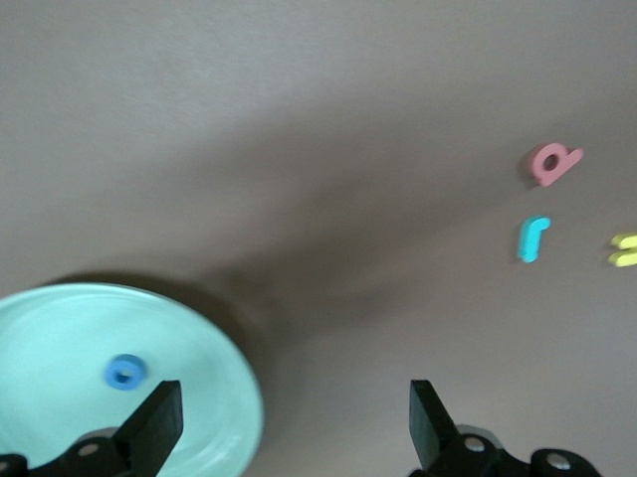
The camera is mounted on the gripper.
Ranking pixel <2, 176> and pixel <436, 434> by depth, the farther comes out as pixel <2, 176>.
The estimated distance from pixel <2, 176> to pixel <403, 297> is 25.9 centimeters.
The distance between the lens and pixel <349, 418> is 30.8 centimeters.
